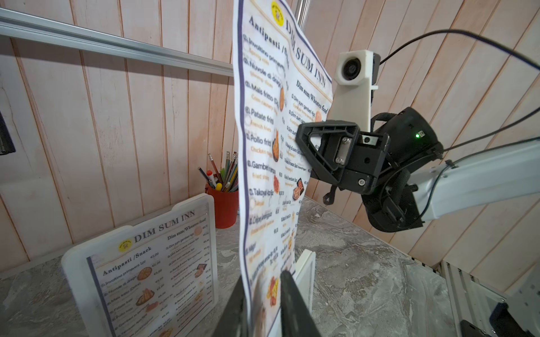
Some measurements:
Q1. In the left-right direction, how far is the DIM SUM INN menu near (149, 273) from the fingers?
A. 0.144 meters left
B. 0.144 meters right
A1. A

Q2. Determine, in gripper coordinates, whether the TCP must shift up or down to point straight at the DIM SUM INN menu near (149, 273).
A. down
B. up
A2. A

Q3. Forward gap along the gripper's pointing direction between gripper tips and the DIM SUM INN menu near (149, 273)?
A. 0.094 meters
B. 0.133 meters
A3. A

